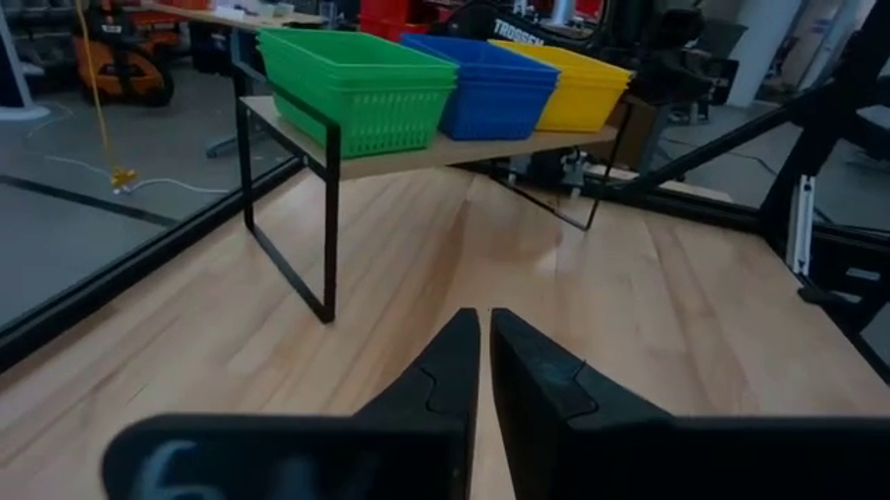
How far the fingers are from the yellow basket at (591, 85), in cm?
Approx. 44.0 centimetres.
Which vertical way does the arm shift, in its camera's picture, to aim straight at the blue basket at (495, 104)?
Up.
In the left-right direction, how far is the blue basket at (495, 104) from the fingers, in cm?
3.2 centimetres to the right.
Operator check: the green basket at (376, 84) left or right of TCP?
Left.
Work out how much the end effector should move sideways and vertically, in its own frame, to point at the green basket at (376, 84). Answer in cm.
6.2 centimetres to the left and 6.0 centimetres up.
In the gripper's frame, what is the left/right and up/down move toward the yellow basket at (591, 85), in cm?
14.1 centimetres to the right and 6.1 centimetres up.
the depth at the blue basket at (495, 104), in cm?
Approx. 41.0 centimetres.
